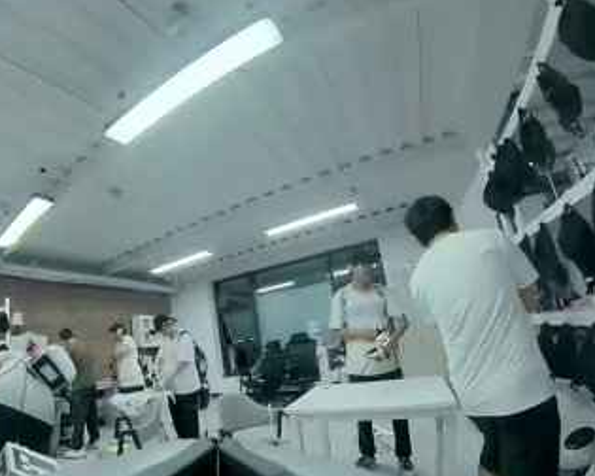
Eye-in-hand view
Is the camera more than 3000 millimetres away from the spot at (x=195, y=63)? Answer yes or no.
no
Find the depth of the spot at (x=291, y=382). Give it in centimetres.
412.5 centimetres
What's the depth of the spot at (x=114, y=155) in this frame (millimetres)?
2058 millimetres
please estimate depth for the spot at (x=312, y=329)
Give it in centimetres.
469.3 centimetres
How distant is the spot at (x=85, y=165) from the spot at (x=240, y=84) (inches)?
59.4 inches
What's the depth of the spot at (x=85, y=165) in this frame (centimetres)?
212.1 centimetres
